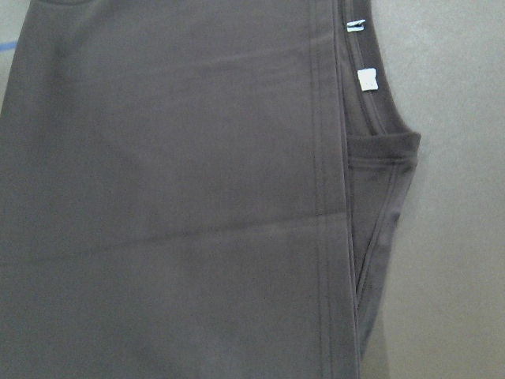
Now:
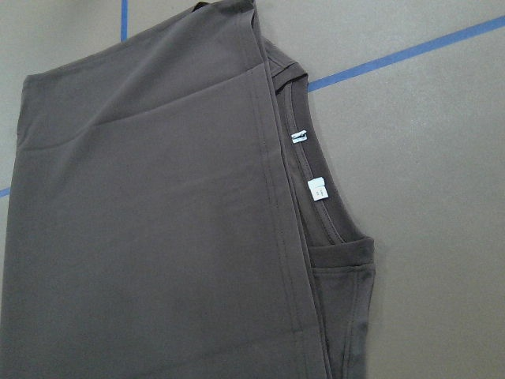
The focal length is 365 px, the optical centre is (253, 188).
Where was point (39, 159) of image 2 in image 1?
[55, 15]
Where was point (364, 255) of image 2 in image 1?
[408, 149]
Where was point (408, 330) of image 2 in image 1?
[442, 227]
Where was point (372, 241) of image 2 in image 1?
[418, 136]
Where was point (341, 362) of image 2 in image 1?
[364, 249]
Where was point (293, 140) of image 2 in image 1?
[348, 28]
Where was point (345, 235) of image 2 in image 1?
[389, 128]
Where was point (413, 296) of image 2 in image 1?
[453, 195]
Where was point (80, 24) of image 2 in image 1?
out of view
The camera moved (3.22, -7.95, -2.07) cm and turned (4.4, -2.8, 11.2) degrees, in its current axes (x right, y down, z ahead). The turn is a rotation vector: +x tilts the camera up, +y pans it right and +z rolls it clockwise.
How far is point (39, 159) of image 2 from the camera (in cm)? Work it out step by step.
Same point in image 1: (55, 15)
Lens distortion: small
Corrected for the turn = (55, 15) rotated by (-4.4, 2.8, -11.2) degrees = (57, 89)
Parallax in y = 89 - 159 = -70 px
Pixels from centre = 89 - 188 = -99 px
Depth = (focal length × move down - pixels from centre × move ahead) / parallax = (365 × (-7.95) - (-99) × (-2.07)) / (-70) = (-2901.75 - 204.93) / (-70) = -3106.68 / (-70) = 44.4 cm
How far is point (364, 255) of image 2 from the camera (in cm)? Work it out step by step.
Same point in image 1: (408, 149)
Lens distortion: small
Corrected for the turn = (408, 149) rotated by (-4.4, 2.8, -11.2) degrees = (420, 145)
Parallax in y = 145 - 255 = -110 px
Pixels from centre = 145 - 188 = -43 px
Depth = (focal length × move down - pixels from centre × move ahead) / parallax = (365 × (-7.95) - (-43) × (-2.07)) / (-110) = (-2901.75 - 89.01) / (-110) = -2990.76 / (-110) = 27.2 cm
